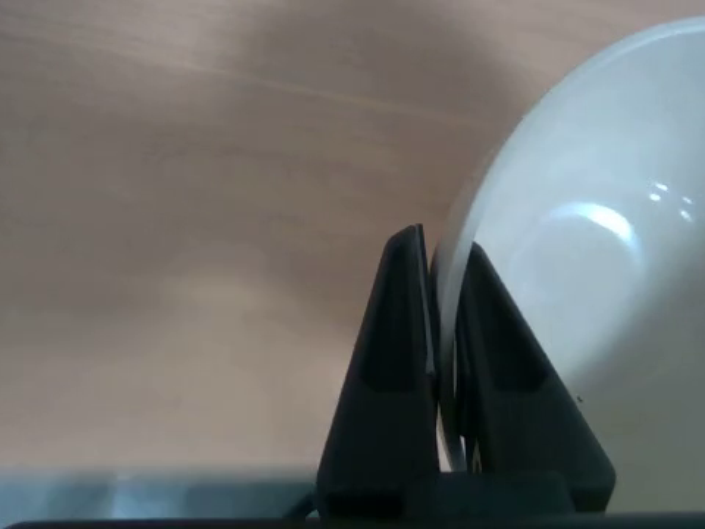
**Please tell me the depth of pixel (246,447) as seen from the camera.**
Relative to the camera, pixel (246,447) sits at a depth of 6.6 inches.

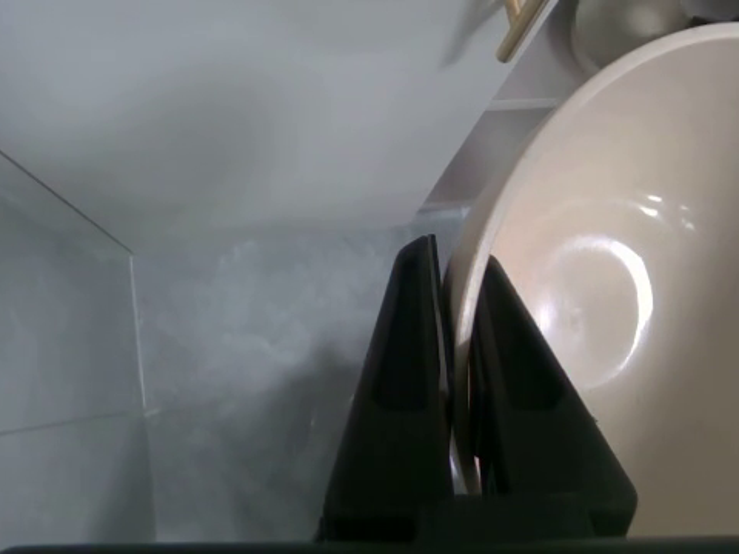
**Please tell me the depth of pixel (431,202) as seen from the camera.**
Relative to the camera, pixel (431,202) sits at a depth of 30.6 inches.

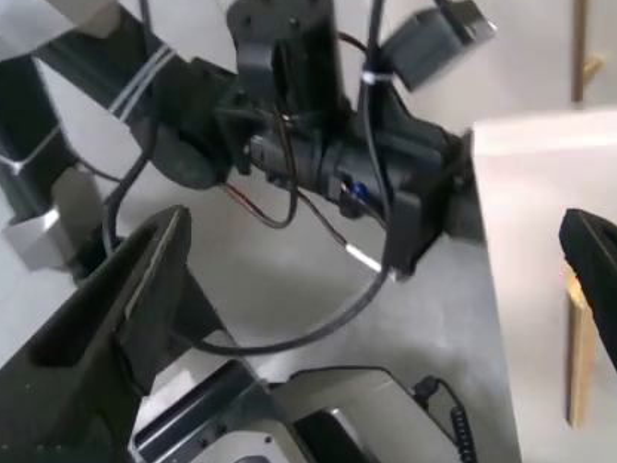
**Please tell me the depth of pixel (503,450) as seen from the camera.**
Relative to the camera, pixel (503,450) sits at a depth of 31.0 inches.

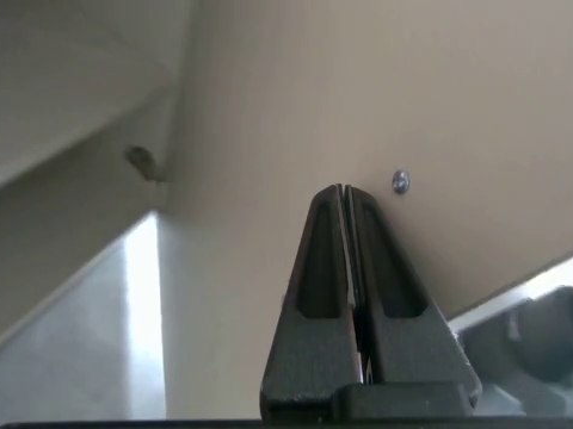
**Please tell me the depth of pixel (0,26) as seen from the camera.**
Relative to the camera, pixel (0,26) sits at a depth of 17.2 inches.

